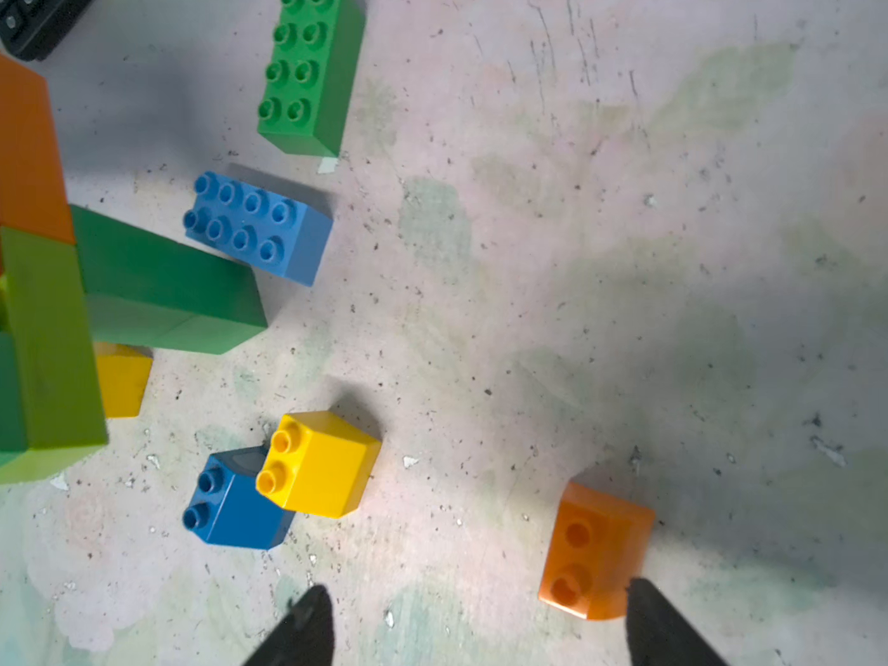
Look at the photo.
**Question:** What is the remaining forward travel for the fingers to reach the calculator near x=32, y=1 (inches)? Reply in plain English.
**Answer:** 10.3 inches or so.

**Question:** To grab the calculator near x=32, y=1, do I steer left or right? Reply in plain English.
**Answer:** For the calculator near x=32, y=1, it's left.

**Question:** how about the calculator near x=32, y=1, up or down from the tool axis in the gripper cam? Reply in plain English.
**Answer:** Up in the wrist-cam view.

